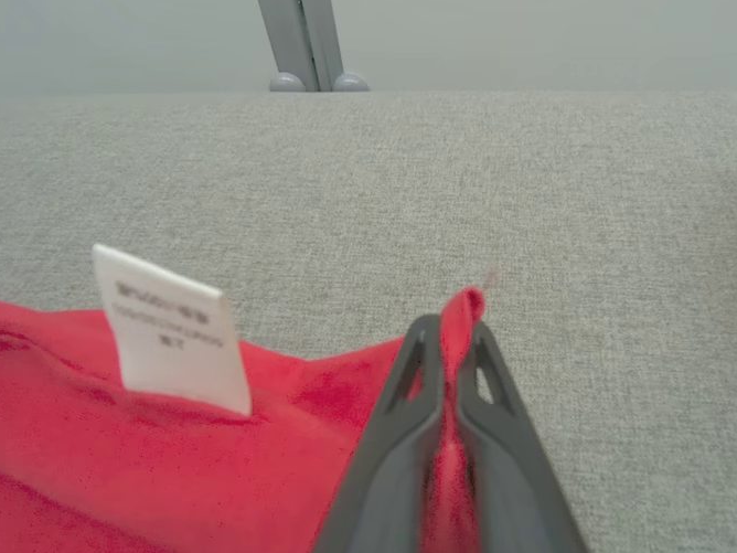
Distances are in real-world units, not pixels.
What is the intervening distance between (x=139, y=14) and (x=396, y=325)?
57.4cm

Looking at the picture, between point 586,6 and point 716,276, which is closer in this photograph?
point 716,276

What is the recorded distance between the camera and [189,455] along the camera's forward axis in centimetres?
14.2

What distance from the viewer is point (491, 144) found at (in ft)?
0.851

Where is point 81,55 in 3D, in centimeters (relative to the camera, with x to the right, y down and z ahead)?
(-32.5, -25.1, 65.4)

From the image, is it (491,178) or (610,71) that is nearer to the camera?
(491,178)

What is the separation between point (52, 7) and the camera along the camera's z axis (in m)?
0.619

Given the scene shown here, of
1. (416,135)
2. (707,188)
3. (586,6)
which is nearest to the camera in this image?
(707,188)

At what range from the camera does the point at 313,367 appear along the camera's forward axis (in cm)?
16.0

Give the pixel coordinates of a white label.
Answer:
(171, 328)

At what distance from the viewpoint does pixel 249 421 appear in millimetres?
145

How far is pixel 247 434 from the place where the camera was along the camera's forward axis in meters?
0.143

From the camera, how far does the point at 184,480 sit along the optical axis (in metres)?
0.137

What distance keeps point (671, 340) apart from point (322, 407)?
112 mm

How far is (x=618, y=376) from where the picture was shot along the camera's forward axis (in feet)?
0.524

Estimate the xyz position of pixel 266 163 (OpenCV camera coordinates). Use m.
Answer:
(-0.048, -0.054, 0.266)

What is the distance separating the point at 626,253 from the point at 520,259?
4.0 centimetres

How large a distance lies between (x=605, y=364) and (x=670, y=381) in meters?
0.019
